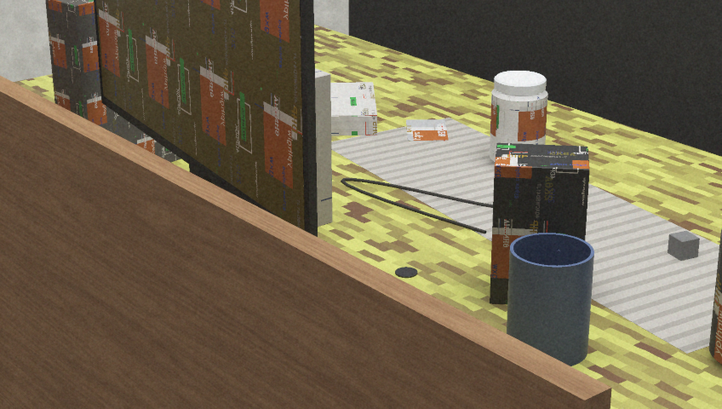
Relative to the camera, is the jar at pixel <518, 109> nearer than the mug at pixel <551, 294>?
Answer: no
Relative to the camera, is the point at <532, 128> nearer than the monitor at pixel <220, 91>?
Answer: no
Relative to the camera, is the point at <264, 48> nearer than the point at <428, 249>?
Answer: yes
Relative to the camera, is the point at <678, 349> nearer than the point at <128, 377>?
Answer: no
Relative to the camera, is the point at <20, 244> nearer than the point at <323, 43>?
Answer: yes
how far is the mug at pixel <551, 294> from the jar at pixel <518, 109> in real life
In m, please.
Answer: That's roughly 0.51 m.
